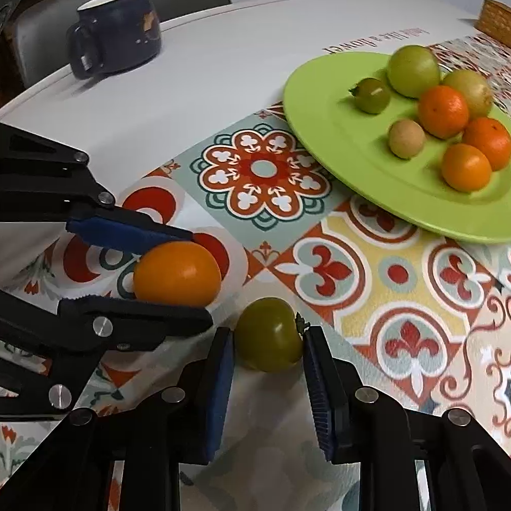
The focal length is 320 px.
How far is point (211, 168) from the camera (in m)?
0.182
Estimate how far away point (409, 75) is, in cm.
20.4
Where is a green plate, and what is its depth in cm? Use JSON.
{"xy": [366, 156], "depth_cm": 18.2}
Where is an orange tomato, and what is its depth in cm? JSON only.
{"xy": [178, 280], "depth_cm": 11.5}
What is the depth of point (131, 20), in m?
0.220
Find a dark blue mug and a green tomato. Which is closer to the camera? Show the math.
Dark blue mug: pixel (119, 33), depth: about 22.4 cm
Green tomato: pixel (267, 334), depth: about 10.4 cm
Comparison: 10.4 < 22.4
Closer to the camera: green tomato
